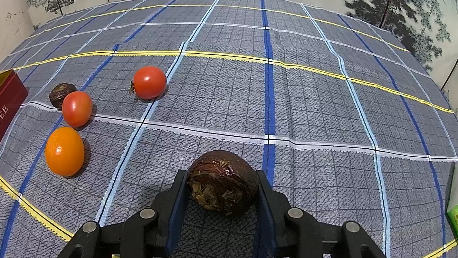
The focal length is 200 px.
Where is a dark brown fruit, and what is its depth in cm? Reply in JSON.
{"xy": [223, 183], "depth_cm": 9.1}
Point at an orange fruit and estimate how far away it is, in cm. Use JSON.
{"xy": [64, 151], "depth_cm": 10.8}
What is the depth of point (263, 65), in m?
0.210
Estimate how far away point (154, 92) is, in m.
0.165
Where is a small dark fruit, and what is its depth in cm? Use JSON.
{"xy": [60, 95], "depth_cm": 15.8}
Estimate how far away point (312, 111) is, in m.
0.166
